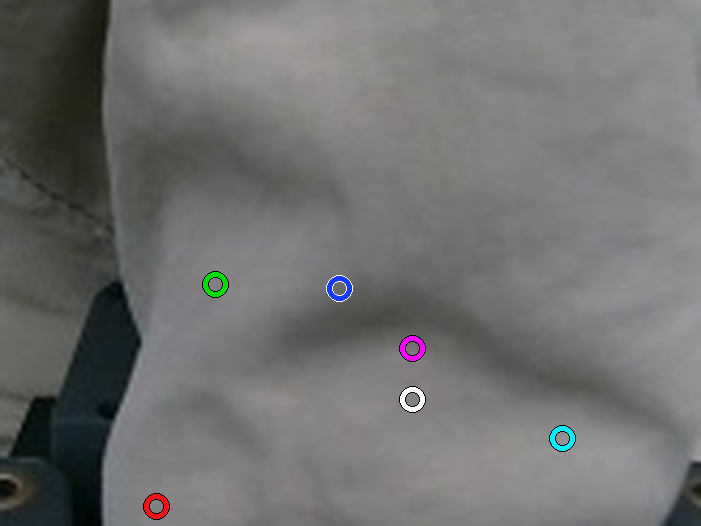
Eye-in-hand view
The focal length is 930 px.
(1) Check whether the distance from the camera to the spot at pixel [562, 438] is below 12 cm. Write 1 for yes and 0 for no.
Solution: 1
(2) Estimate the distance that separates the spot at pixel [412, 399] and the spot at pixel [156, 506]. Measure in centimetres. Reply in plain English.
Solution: ~2.0 cm
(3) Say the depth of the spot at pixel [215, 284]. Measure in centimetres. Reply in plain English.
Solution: Somewhere near 6.4 cm.
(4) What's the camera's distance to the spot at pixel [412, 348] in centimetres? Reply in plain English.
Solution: The camera is 6.2 cm from the spot at pixel [412, 348].
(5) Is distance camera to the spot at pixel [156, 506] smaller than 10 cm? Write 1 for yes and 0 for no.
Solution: 1
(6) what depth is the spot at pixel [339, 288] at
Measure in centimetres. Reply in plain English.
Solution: Somewhere near 6.1 cm.
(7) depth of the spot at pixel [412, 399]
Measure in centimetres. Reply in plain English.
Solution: It's 6.2 cm away.
